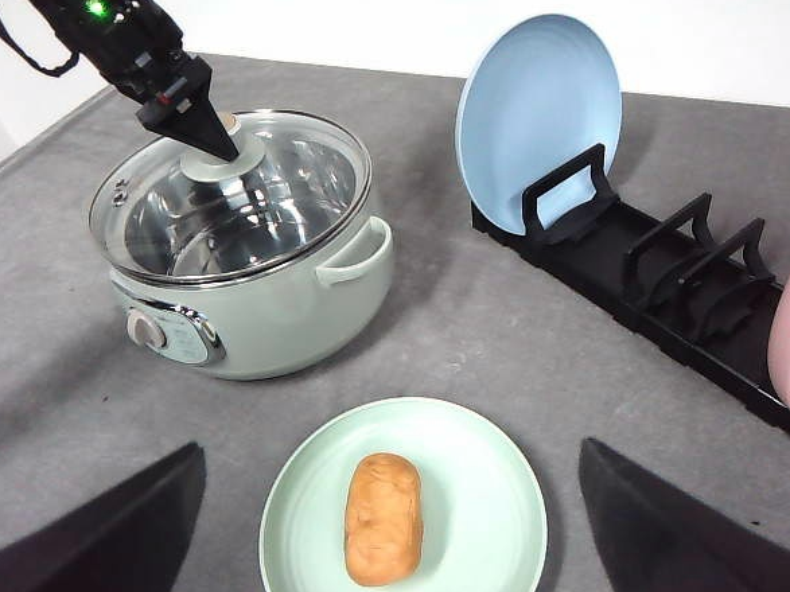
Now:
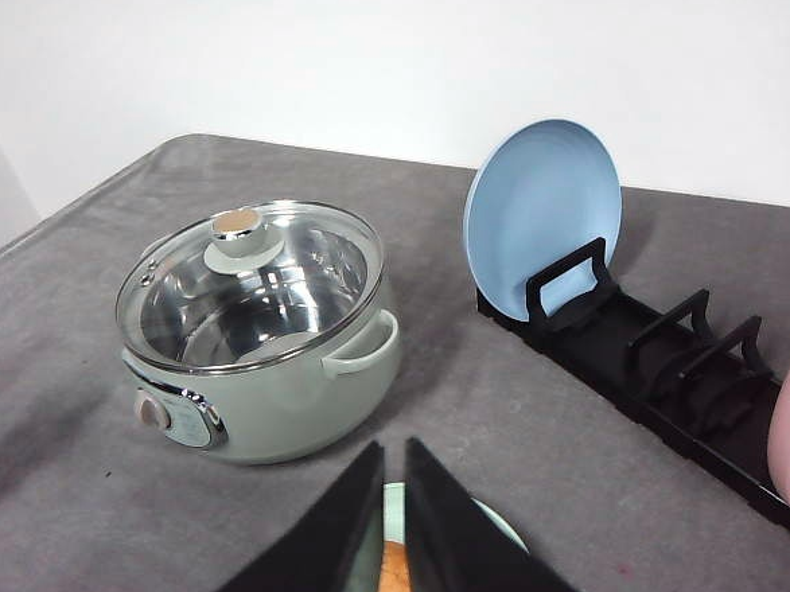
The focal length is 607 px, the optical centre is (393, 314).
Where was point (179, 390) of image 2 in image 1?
[172, 307]
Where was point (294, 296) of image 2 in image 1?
[282, 213]
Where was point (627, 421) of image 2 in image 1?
[625, 331]
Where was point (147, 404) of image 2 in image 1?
[140, 323]
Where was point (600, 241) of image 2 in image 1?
[599, 147]
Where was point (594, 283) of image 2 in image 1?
[592, 193]
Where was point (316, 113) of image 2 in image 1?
[299, 22]
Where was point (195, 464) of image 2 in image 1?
[193, 385]
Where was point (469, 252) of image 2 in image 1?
[463, 161]
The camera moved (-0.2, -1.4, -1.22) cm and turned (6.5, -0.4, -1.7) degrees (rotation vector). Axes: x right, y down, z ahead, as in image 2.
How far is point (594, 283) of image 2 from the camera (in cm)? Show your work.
In image 1: (592, 193)
Lens distortion: small
Corrected for the turn = (592, 193) rotated by (-6.5, 0.4, 1.7) degrees = (596, 269)
Parallax in y = 269 - 283 = -14 px
Pixels from centre = 269 - 314 = -45 px
Depth = (focal length * move down - pixels from centre * move ahead) / parallax = (607 * (-1.4) - (-45) * (-1.22)) / (-14) = (-849.8 - 54.9) / (-14) = -904.7 / (-14) = 64.6 cm
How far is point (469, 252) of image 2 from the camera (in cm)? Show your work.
In image 1: (463, 161)
Lens distortion: small
Corrected for the turn = (463, 161) rotated by (-6.5, 0.4, 1.7) degrees = (469, 235)
Parallax in y = 235 - 252 = -17 px
Pixels from centre = 235 - 314 = -79 px
Depth = (focal length * move down - pixels from centre * move ahead) / parallax = (607 * (-1.4) - (-79) * (-1.22)) / (-17) = (-849.8 - 96.38) / (-17) = -946.18 / (-17) = 55.7 cm
